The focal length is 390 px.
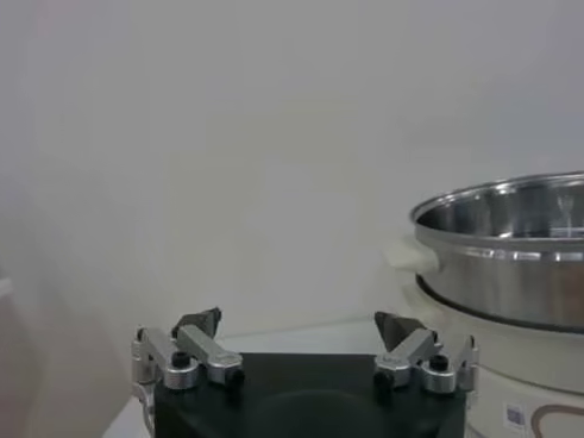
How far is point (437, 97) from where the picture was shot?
1.994ft

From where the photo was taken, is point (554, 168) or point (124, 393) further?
point (124, 393)

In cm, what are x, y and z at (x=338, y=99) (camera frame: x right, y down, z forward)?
(7.3, -18.9, 62.2)

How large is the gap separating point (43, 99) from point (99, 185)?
0.567ft

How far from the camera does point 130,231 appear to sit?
70.6 cm

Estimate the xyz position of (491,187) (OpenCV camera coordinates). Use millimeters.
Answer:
(252, -40, 498)

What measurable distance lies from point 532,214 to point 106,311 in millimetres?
735

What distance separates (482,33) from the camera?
0.581 metres

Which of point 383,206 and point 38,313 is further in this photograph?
point 38,313

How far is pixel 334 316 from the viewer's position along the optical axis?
699 millimetres

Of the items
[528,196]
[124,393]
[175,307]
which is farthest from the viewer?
[124,393]

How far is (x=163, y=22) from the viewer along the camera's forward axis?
620 millimetres

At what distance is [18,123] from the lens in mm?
681

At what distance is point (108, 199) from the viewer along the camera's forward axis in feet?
2.285

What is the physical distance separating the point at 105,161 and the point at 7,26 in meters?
0.271

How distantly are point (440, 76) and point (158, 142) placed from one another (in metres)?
0.468

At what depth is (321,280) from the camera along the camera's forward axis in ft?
2.262

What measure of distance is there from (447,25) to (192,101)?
1.353ft

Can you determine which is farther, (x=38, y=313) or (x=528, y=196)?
(x=38, y=313)

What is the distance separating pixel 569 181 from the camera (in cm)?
47.9

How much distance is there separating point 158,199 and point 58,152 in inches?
7.82

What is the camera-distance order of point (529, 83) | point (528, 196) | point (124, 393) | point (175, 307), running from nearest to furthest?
1. point (528, 196)
2. point (529, 83)
3. point (175, 307)
4. point (124, 393)

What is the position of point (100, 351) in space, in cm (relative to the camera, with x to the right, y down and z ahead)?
(-38.6, 26.7, 77.4)
